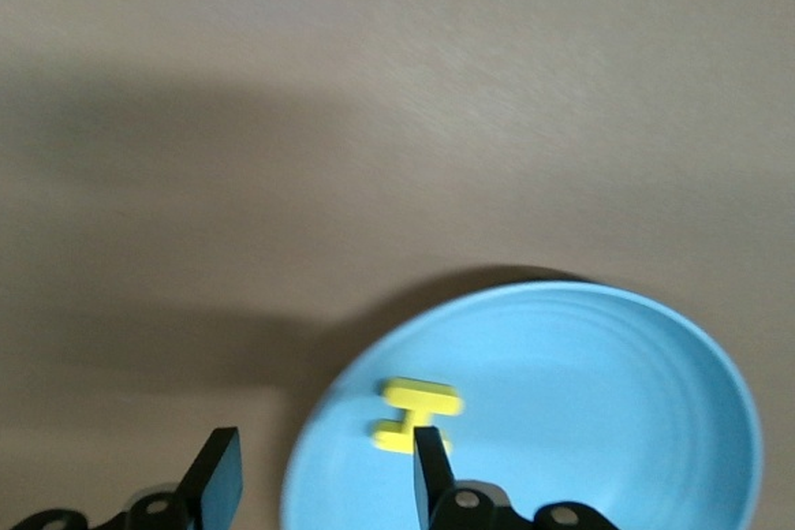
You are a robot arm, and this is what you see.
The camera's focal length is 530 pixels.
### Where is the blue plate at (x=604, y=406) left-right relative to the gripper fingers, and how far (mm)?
Right by 118 mm.

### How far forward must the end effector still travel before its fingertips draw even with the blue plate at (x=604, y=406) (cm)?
About 6.3 cm.

